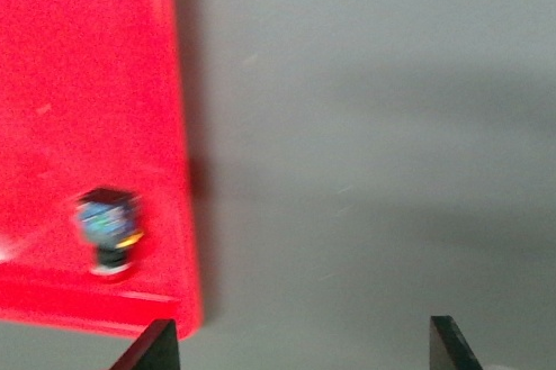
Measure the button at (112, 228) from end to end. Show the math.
True size ≈ 6.9 cm
Edges: (99, 188), (125, 268)
Apparent size = √((125 - 99)² + (268 - 188)²) = 84 px
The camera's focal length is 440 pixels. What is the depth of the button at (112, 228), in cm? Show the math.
Depth = focal length · true size / apparent size = 440 · 6.9 / 84 = 36.1 cm
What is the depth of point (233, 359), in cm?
43.3
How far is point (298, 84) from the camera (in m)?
0.30
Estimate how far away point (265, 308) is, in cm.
39.8
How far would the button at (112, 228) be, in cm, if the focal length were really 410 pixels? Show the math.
Depth = focal length · true size / apparent size = 410 · 6.9 / 84 = 33.7 cm
